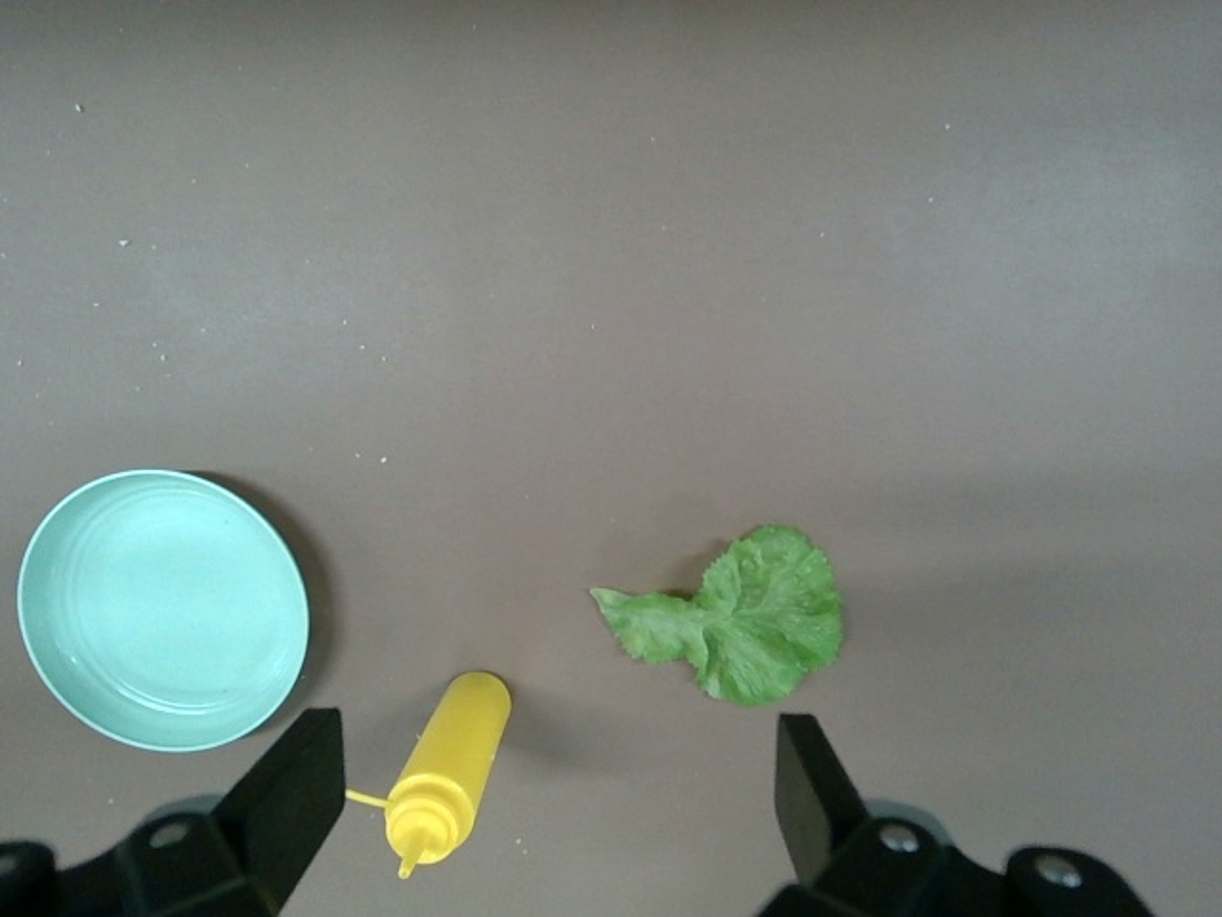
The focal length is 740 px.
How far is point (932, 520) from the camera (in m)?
0.50
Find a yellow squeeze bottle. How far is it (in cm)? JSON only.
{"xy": [434, 797], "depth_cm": 38.3}
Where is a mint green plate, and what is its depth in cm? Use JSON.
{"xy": [163, 610], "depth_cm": 51.8}
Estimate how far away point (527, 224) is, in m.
0.48
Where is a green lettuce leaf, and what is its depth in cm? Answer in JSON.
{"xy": [760, 625], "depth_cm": 50.6}
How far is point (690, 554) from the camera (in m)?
0.51
